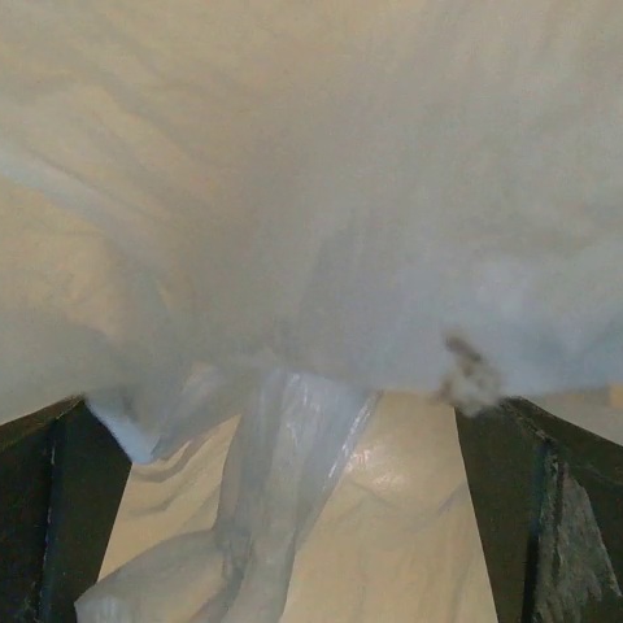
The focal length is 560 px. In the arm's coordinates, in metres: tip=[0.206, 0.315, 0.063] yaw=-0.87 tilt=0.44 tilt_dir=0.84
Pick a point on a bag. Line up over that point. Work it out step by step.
Bag: at (292, 441)
Where the gripper would land: (301, 350)
Error right in the image ≈ -0.002 m
Error up in the image ≈ -0.026 m
Image right, in the arm's axes = (cos(yaw), sin(yaw)) = (cos(-0.87), sin(-0.87)) = (0.645, -0.764)
Image up, in the arm's axes = (-sin(yaw), cos(yaw)) = (0.764, 0.645)
Move = error right · image right + error up · image up = -0.002 · (0.645, -0.764) + (-0.026) · (0.764, 0.645) = (-0.021, -0.015) m
New position = tip + move = (0.206, 0.315) + (-0.021, -0.015) = (0.185, 0.300) m
Distance to move = √((-0.021)² + (-0.015)²) = 0.026 m
Lined up to begin with (within 0.02 m)? 0.026 ≥ 0.02, so no
